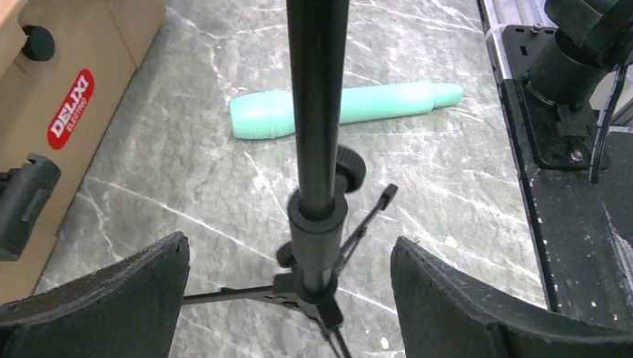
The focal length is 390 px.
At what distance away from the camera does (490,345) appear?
7.0 centimetres

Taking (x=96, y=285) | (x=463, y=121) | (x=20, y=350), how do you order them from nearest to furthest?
(x=20, y=350)
(x=96, y=285)
(x=463, y=121)

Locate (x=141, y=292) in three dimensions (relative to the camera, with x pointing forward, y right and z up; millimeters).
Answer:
(102, -47, -30)

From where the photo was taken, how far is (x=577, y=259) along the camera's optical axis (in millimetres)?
338

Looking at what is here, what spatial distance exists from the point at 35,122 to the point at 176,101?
0.151 meters

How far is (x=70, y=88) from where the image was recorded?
0.317 metres

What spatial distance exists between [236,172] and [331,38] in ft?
1.031

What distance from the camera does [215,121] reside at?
0.404 metres

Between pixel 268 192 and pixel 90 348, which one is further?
pixel 268 192

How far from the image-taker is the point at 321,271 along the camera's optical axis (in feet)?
0.521

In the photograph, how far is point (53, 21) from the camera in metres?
0.283

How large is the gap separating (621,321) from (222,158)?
0.367m

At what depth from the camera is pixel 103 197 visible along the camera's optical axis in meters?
0.354

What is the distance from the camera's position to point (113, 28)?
36.7 centimetres

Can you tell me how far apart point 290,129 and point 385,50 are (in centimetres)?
17.1

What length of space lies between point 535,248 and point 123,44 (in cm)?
43.6

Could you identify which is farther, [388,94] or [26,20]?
[388,94]

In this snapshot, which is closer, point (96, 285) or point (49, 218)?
point (96, 285)

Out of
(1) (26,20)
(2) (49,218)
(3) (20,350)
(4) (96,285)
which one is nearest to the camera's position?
(3) (20,350)

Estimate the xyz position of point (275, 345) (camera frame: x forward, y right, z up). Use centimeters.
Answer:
(29.4, -3.2, -12.8)

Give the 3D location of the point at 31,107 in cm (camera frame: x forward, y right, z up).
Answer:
(27.5, -20.4, 5.1)

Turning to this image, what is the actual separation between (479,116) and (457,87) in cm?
4.0

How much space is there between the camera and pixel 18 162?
27.0 centimetres
